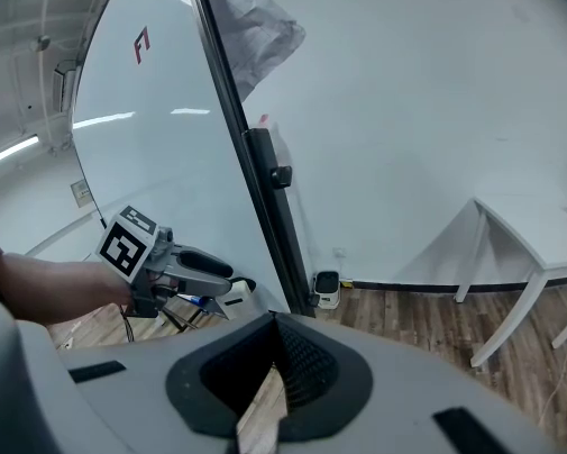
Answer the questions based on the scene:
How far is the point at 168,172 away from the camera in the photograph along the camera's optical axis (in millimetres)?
262

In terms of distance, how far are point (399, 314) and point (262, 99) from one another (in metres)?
1.703

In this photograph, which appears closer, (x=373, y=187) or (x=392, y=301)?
(x=373, y=187)

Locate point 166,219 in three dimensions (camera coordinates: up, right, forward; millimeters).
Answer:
(19, -268, 340)

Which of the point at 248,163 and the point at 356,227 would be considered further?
the point at 356,227

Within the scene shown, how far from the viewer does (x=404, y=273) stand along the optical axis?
3.552 feet

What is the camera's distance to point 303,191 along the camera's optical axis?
3.592ft

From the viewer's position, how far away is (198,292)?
214mm

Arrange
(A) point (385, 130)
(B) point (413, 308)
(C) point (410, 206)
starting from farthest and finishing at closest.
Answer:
(B) point (413, 308) > (C) point (410, 206) > (A) point (385, 130)

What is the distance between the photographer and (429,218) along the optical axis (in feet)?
2.844

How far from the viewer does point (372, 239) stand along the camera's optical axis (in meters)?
1.070

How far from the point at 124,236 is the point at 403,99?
3.815ft

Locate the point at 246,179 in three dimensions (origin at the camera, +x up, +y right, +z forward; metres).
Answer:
(0.059, -0.045, 0.202)

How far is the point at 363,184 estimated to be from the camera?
940 millimetres

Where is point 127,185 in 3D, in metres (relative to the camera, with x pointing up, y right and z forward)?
(0.120, -0.434, 0.362)

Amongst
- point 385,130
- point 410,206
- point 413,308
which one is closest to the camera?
point 385,130

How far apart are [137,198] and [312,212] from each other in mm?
973

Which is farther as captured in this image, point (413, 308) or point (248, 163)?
point (413, 308)

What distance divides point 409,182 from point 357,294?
2.919ft

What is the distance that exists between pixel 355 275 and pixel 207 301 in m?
1.154

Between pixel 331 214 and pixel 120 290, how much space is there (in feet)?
3.561

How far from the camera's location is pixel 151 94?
19.4 cm

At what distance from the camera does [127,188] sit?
0.367 m
